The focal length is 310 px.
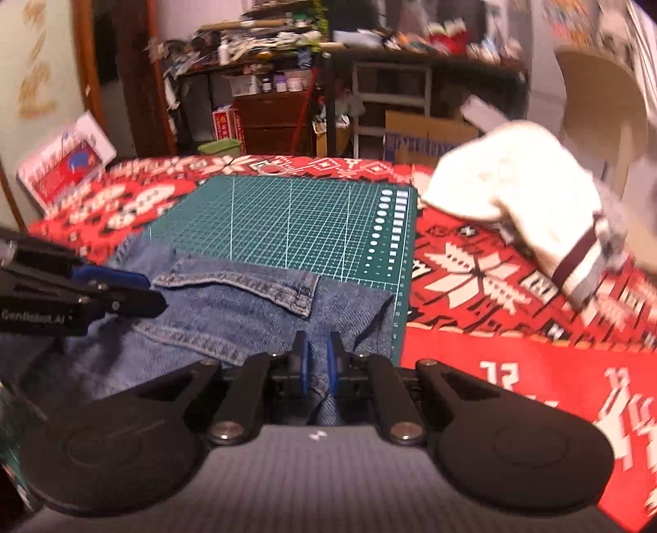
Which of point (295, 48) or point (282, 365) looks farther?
point (295, 48)

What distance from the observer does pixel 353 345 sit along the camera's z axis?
0.524ft

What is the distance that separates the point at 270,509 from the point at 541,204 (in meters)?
0.318

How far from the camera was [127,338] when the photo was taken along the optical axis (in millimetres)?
161

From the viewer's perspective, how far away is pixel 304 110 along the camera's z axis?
147.5 centimetres

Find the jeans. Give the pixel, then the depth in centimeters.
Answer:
[255,312], 17.6 centimeters

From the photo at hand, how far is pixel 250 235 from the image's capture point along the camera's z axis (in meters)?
0.296

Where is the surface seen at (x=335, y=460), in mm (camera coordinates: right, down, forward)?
(3, 34, 47)

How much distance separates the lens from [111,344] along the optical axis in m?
0.157

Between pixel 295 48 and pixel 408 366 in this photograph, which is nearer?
pixel 408 366

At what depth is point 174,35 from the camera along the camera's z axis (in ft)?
5.483

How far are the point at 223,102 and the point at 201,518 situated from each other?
8.169ft

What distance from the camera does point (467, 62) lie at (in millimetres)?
1017

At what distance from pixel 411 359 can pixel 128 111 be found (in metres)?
3.123

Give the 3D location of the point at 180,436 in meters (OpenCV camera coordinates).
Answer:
(-0.026, 0.032, 0.049)

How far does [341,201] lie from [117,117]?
3.073m

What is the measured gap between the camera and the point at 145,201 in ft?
1.296

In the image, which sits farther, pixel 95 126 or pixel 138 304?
pixel 95 126
